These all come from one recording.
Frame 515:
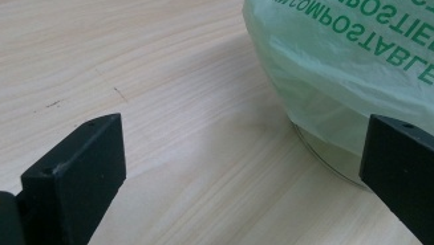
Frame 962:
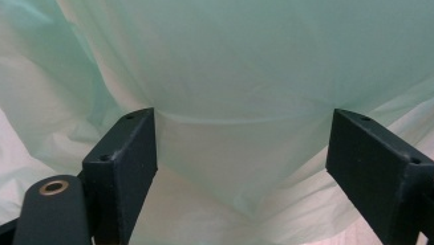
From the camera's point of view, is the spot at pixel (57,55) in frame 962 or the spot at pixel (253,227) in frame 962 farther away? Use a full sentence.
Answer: The more distant is the spot at pixel (253,227) in frame 962.
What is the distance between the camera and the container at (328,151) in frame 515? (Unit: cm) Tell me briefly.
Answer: 23.0 cm from the camera.
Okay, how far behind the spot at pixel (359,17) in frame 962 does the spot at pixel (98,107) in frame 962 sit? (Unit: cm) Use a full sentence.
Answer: The spot at pixel (98,107) in frame 962 sits 3.6 cm further back.
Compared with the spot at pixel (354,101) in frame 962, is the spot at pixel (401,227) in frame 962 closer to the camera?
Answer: yes
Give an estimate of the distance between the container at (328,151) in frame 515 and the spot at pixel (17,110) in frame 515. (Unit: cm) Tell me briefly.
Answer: Close to 23.1 cm.
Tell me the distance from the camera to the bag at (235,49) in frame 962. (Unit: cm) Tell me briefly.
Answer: Its depth is about 8.7 cm.
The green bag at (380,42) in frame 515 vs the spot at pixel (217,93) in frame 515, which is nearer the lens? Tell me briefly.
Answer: The green bag at (380,42) in frame 515 is nearer.
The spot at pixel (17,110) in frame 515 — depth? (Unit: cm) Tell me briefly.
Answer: I'd estimate 19.8 cm.
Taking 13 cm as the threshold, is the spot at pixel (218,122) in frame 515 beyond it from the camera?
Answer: yes
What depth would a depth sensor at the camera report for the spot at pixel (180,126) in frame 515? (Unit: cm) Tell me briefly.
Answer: The depth is 21.9 cm.
